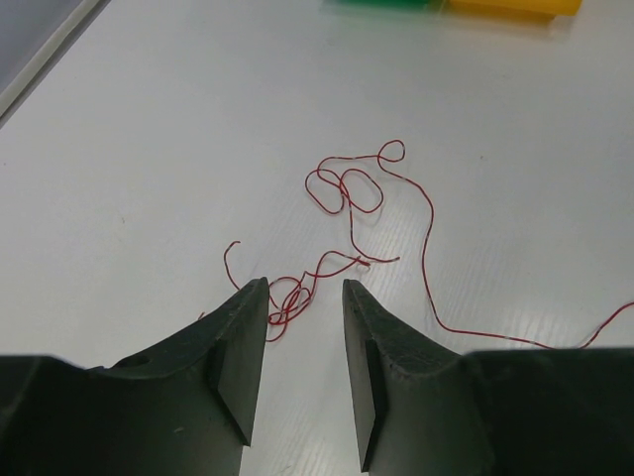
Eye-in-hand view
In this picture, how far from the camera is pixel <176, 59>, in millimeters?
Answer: 408 mm.
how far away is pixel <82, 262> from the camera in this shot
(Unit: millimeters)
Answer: 328 mm.
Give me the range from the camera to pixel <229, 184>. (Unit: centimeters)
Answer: 34.0 cm.
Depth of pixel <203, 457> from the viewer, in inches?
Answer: 2.9 in.
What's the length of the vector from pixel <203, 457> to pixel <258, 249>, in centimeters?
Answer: 24.3 cm.
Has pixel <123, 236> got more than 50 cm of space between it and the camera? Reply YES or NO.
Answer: NO.
